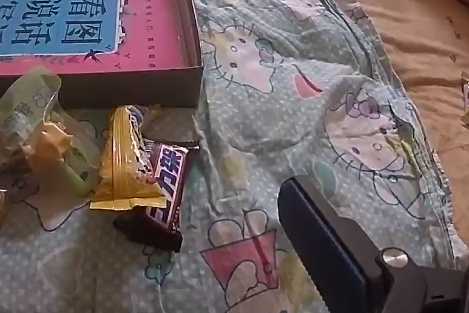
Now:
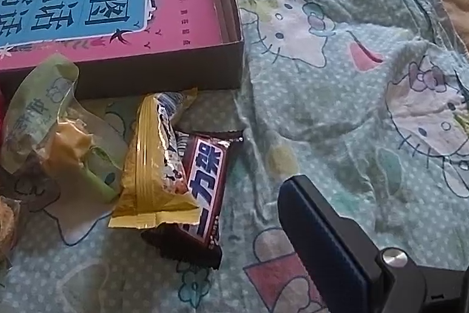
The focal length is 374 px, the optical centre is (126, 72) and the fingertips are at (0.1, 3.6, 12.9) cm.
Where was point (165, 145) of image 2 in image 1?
[136, 146]
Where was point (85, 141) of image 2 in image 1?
[66, 141]
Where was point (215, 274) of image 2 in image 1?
[176, 256]
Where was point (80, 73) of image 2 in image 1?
[62, 83]
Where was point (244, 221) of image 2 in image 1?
[200, 214]
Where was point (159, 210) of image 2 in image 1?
[132, 197]
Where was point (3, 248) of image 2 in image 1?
out of view
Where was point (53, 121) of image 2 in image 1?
[38, 122]
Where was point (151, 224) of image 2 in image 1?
[126, 207]
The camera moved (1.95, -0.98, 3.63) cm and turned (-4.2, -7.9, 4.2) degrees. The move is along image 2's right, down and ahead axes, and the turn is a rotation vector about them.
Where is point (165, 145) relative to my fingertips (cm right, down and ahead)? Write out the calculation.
Match in image 1: (136, 146)
Lens distortion: small
Corrected for the turn = (136, 146) rotated by (4.2, 7.9, -4.2) degrees = (192, 116)
Shift in y = 116 − 145 = -29 px
Pixels from centre = 116 − 72 = 44 px
Depth = (focal length × move down − pixels from centre × move ahead) ÷ shift = (374 × (-0.98) − 44 × 3.63) ÷ (-29) = (-366.52 − 159.72) ÷ (-29) = -526.24 ÷ (-29) = 18.1 cm
Right of the camera = (x − centre x) × depth ÷ focal length = (165 − 126) × 18.1 ÷ 374 = 1.9 cm
Down from the camera = (y − centre y) × depth ÷ focal length = (145 − 72) × 18.1 ÷ 374 = 3.5 cm
From the fingertips = (right, down, depth) − fingertips = (1.9, 3.5, 18.1) − (0.1, 3.6, 12.9) = (1.8, -0.1, 5.2) cm
Is that point where the fingertips would close? no
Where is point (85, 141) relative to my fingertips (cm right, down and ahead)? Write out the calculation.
Match in image 1: (66, 141)
Lens distortion: small
Corrected for the turn = (66, 141) rotated by (4.2, 7.9, -4.2) degrees = (123, 115)
Shift in x = 123 − 85 = 38 px
Pixels from centre = 123 − 126 = -3 px
Depth = (focal length × move right − pixels from centre × move ahead) ÷ shift = (374 × 1.95 − (-3) × 3.63) ÷ 38 = (729.3 − (-10.89)) ÷ 38 = 740.19 ÷ 38 = 19.5 cm
Right of the camera = (x − centre x) × depth ÷ focal length = (85 − 126) × 19.5 ÷ 374 = -2.1 cm
Down from the camera = (y − centre y) × depth ÷ focal length = (141 − 72) × 19.5 ÷ 374 = 3.6 cm
From the fingertips = (right, down, depth) − fingertips = (-2.1, 3.6, 19.5) − (0.1, 3.6, 12.9) = (-2.2, 0.0, 6.6) cm
Is that point where the fingertips would close? no
